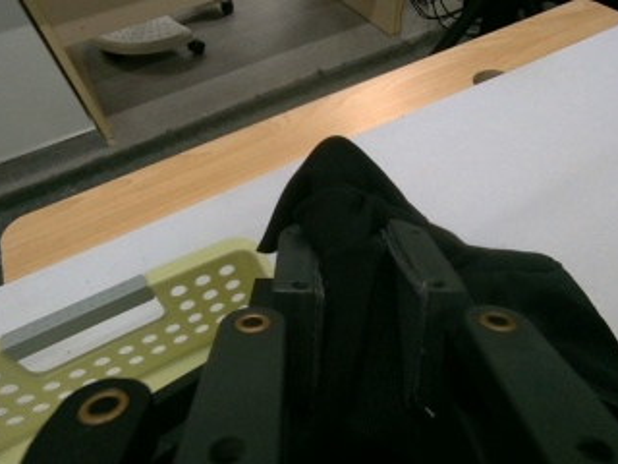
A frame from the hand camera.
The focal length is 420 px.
[INFO] the spot at pixel <20, 153> depth (from camera): 1.25 metres
[INFO] black cloth pixel: <352, 207>
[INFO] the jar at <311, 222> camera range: jar not visible
